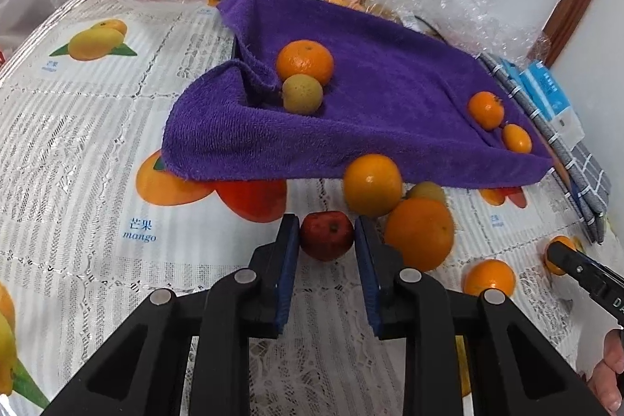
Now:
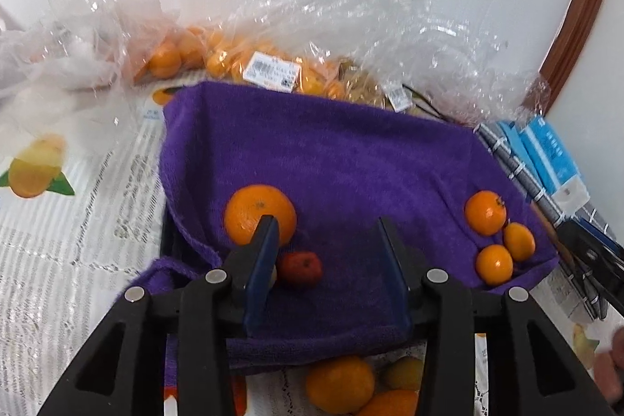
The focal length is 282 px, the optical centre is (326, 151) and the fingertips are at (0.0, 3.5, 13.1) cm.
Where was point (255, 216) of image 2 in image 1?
[303, 57]
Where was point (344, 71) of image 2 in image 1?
[364, 0]
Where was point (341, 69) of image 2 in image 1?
out of view
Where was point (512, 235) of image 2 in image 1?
[510, 133]
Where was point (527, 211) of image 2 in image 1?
[523, 120]
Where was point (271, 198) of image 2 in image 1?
[317, 47]
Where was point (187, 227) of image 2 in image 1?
[251, 52]
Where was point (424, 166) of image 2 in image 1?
[432, 71]
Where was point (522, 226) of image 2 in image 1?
[519, 127]
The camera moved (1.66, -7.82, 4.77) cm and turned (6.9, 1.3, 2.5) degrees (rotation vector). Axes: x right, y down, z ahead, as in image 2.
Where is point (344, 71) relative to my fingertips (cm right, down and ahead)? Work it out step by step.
Same point in image 1: (364, 0)
Lens distortion: too large to triangulate
Estimated depth ≈ 34.0 cm
Right of the camera ≈ 2.2 cm
Down from the camera ≈ -9.9 cm
Offset = (right, down, depth) - fingertips = (2.2, -9.9, 34.0) - (0.0, 3.5, 13.1) = (2.2, -13.4, 20.9) cm
Between the fingers? no
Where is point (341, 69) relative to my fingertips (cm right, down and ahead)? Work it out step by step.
Same point in image 1: out of view, so can't triangulate
Estimated depth ≈ 33.9 cm
Right of the camera ≈ 1.9 cm
Down from the camera ≈ -10.1 cm
Offset = (right, down, depth) - fingertips = (1.9, -10.1, 33.9) - (0.0, 3.5, 13.1) = (1.9, -13.6, 20.8) cm
Between the fingers? no
